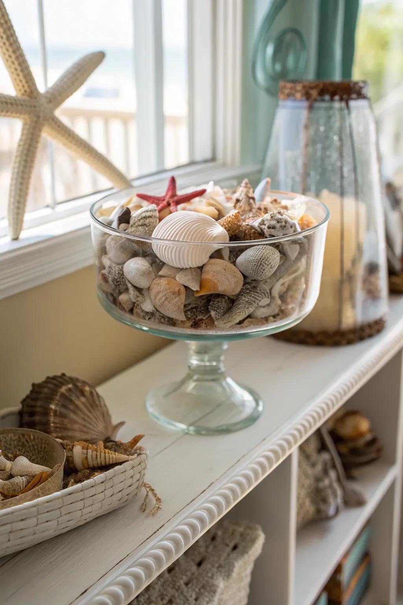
Where along the depth axis is the brown scallop shell at (68,410), counting from the camera? Tell me briefly.
About 86.8 cm.
Where along the depth axis is the spot at (214,396), counting from the camera? Tell me briefly.
About 98.7 cm.
Where along the depth axis is the trifle bowl base foot at (205,396), counting from the camera? Tell me briefly.
About 98.8 cm.
Where along the depth axis is the white scallop shell at (189,234), counting from the camera? Tell me briefly.
About 81.9 cm.
Where along the depth axis is the red starfish at (170,196), counting from the camera? Tell me briefly.
About 91.3 cm.
Where along the depth axis is the glass cylinder vase at (350,195), counting from the camera? Tell me briefly.
About 109.2 cm.
The glass trifle bowl at (208,283) is less than 40 cm from camera, true?
no
Roughly how far is the brown scallop shell at (68,410) from the white scallop shell at (189,234) in the actual scene? Tell me briefly.
Roughly 19.7 cm in a straight line.
